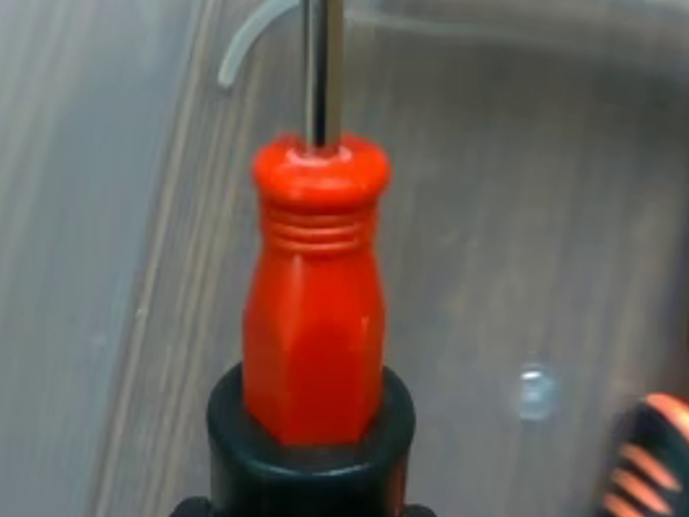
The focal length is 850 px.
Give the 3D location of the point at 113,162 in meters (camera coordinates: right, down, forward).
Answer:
(-0.046, -0.019, 0.165)

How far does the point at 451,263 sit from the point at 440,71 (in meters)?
0.039

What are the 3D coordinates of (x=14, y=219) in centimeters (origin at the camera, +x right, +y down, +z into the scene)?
(-6.5, -0.8, 16.3)

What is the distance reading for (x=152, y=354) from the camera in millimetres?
165

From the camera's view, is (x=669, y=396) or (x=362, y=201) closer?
(x=362, y=201)

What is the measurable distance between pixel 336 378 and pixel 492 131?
0.107m

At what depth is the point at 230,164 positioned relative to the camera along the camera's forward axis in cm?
16.6

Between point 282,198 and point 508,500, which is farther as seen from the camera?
point 508,500

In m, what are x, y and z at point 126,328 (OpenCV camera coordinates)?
(-0.043, 0.014, 0.165)

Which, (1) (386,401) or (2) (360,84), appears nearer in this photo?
(1) (386,401)

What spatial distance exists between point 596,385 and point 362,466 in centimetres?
10.8

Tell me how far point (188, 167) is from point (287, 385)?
10.0 centimetres

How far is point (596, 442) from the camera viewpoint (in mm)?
170

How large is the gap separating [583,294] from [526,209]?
2.0cm

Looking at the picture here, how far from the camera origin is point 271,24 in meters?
0.167

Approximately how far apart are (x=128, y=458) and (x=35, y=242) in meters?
0.046

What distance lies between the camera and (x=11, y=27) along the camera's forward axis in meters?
0.164

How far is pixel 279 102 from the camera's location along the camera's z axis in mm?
167

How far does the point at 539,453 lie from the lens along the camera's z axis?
0.170 metres

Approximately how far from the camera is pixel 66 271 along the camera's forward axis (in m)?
0.164

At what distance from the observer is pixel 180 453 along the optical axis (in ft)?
0.541
